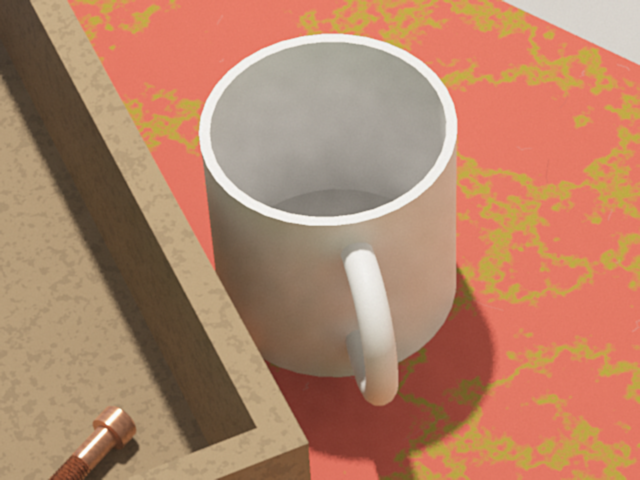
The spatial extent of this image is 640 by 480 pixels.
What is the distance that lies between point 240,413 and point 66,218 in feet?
0.509

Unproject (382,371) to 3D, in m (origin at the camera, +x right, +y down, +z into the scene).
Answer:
(0.018, 0.039, 0.742)

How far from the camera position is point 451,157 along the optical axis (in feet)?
2.496

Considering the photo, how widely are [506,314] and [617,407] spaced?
0.050 metres

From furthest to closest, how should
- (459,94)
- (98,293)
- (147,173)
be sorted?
(459,94) > (98,293) > (147,173)

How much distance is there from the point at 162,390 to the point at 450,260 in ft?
0.330

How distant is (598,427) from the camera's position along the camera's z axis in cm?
78.5

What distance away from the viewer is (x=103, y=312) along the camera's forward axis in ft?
2.685

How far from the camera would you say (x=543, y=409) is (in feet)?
2.593

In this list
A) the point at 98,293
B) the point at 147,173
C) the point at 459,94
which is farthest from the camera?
the point at 459,94

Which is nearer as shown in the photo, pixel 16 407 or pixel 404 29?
pixel 16 407

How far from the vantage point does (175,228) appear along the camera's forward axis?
0.746 m

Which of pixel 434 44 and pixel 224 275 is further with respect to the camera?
pixel 434 44

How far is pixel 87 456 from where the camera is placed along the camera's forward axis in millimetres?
770

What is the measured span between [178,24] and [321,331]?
170 millimetres

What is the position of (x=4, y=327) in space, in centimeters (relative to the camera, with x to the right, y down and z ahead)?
(-10.3, 2.8, 81.6)

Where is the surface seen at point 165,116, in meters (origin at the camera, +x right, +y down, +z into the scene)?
(-0.054, -0.043, 0.877)

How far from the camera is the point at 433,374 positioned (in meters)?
0.801

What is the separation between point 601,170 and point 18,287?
20.1 cm

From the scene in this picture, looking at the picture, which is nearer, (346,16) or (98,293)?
(98,293)

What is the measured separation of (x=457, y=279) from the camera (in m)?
0.825

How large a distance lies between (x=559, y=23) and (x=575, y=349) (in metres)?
1.203

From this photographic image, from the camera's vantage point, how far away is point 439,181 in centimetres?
75.7
